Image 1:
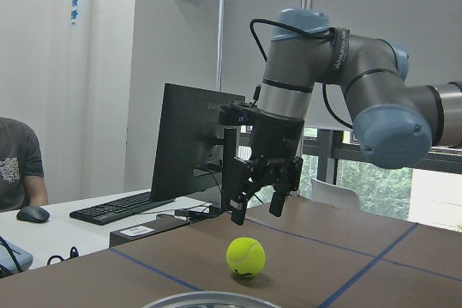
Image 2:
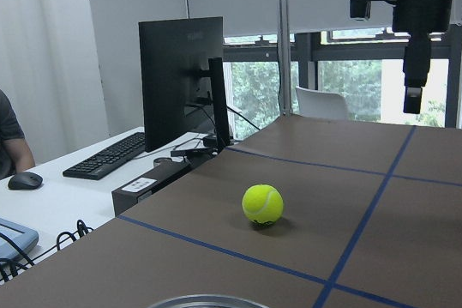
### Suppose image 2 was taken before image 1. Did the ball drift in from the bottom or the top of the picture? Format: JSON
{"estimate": "the top"}

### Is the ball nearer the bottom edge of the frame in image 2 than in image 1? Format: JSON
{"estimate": "no"}

